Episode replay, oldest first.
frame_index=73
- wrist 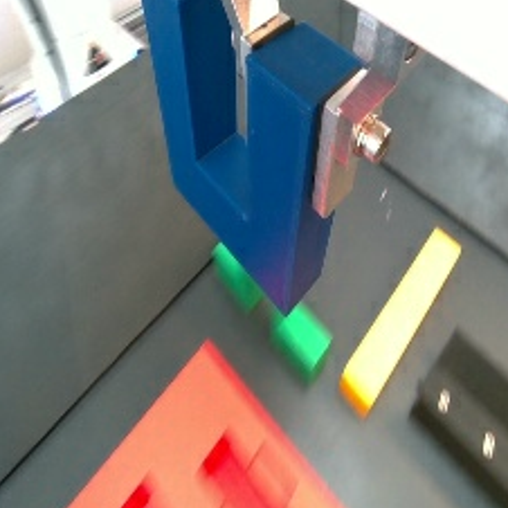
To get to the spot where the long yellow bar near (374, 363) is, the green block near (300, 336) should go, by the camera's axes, 3.1 in right, 0.8 in down and 0.2 in back.
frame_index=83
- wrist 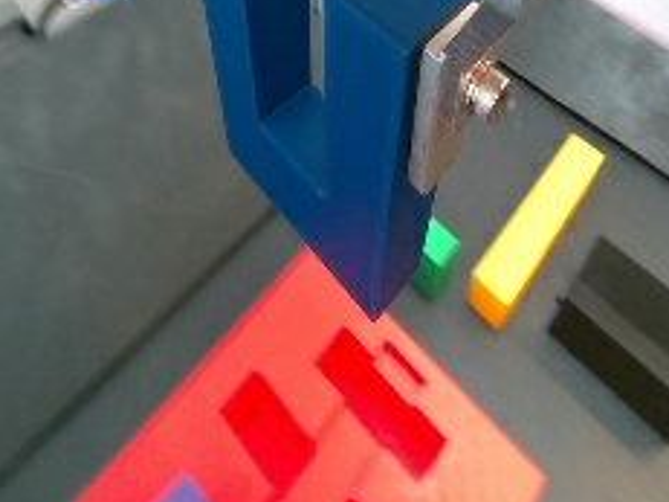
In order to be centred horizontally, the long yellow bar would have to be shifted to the left.
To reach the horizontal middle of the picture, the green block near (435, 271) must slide left.
